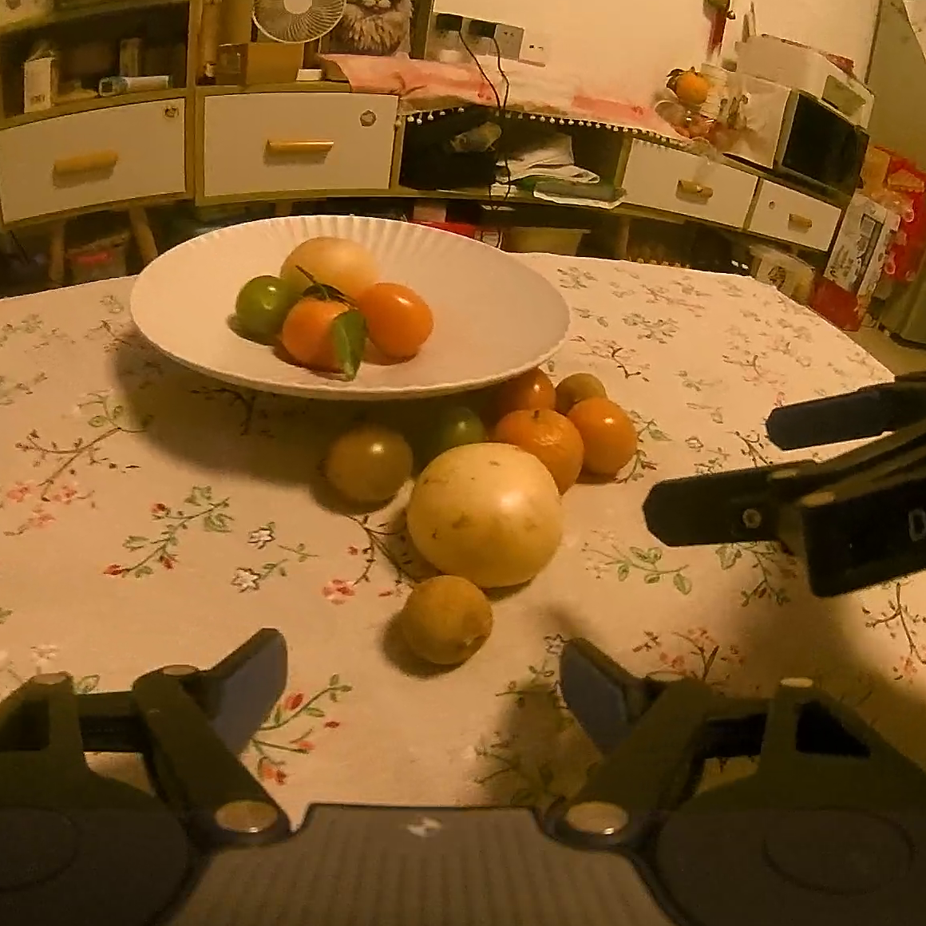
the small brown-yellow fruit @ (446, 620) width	2.5 centimeters
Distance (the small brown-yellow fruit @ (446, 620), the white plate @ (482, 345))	16.3 centimeters
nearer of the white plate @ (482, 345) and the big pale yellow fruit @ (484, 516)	The big pale yellow fruit
